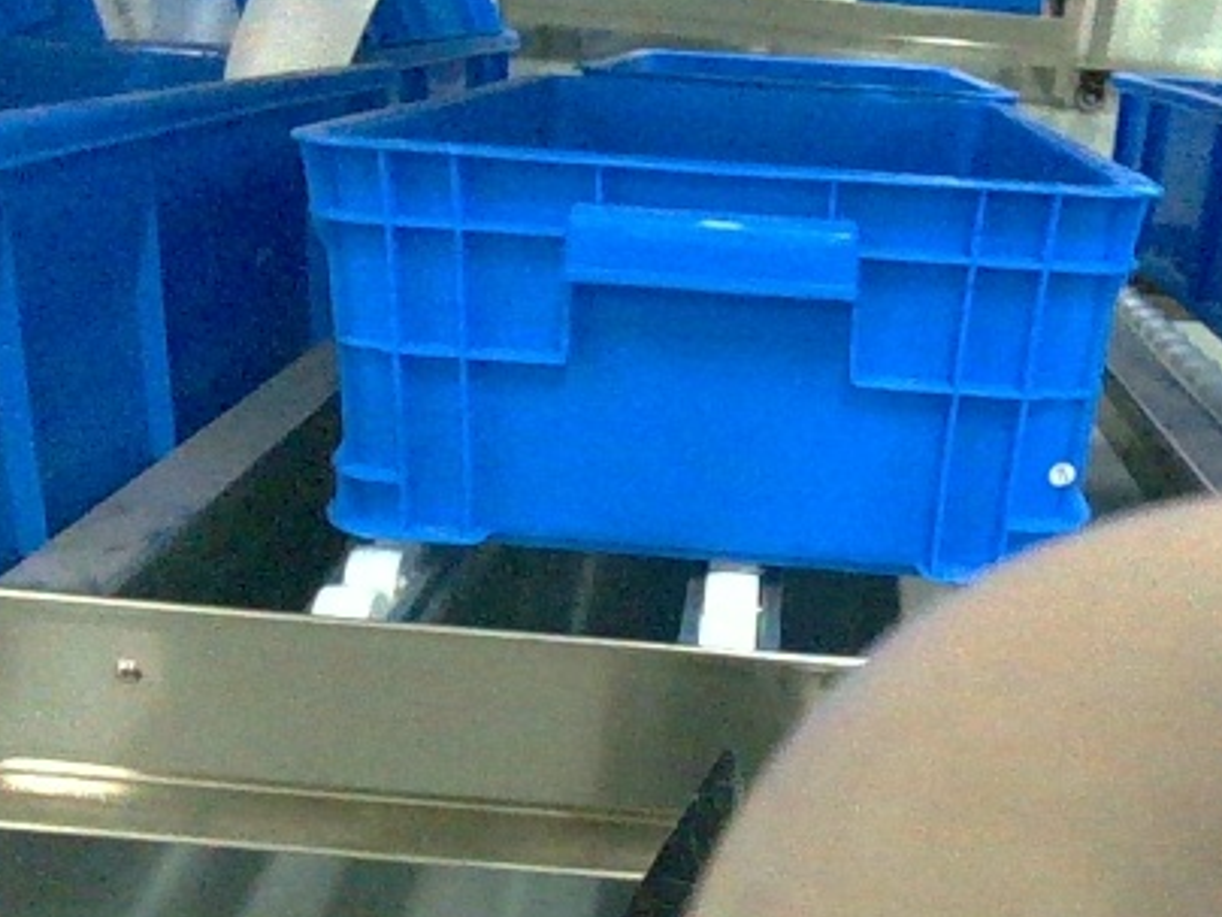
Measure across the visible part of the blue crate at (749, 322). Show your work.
Actual span ≈ 29.6 cm
Edges: (335, 293), (1104, 347)
Apparent span = √((1104 − 335)² + (347 − 293)²) = 771 px
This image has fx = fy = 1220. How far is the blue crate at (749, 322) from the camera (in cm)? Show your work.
Distance = focal length × actual span / apparent span = 1220 × 29.6 / 771 = 46.8 cm
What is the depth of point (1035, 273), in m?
0.451
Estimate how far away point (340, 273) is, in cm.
46.8
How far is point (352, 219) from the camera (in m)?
0.456
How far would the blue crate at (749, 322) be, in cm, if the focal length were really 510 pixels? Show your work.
Distance = focal length × actual span / apparent span = 510 × 29.6 / 771 = 19.6 cm
